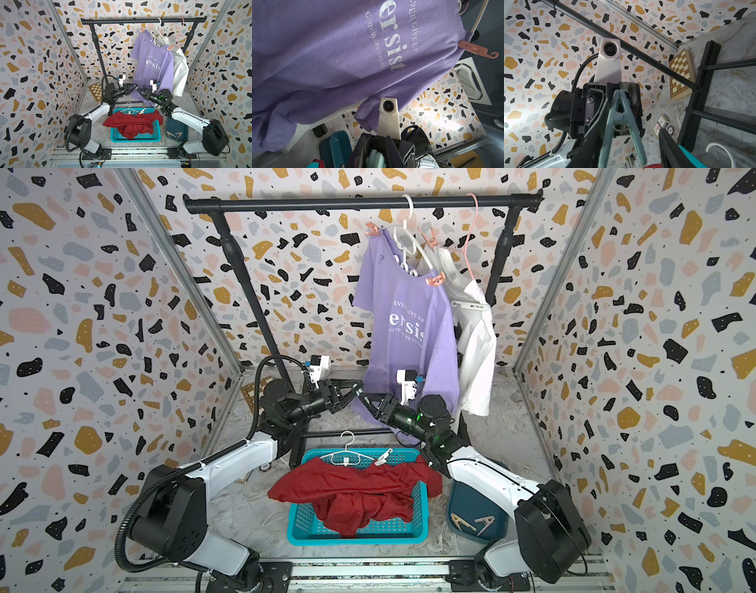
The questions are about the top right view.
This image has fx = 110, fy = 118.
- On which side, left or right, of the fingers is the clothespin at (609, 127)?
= left
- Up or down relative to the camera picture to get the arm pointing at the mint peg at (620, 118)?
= up
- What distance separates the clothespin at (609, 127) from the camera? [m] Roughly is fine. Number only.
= 0.09
